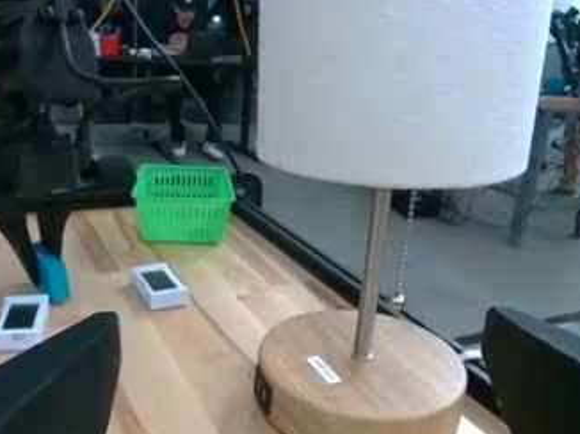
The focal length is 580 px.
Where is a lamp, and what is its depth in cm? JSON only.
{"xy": [404, 9], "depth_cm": 25.2}
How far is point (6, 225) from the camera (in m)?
0.477
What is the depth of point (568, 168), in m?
3.423
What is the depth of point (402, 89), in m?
0.262
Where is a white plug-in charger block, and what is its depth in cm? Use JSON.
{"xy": [22, 324], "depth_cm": 44.1}
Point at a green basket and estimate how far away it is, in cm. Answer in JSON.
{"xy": [177, 203], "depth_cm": 63.8}
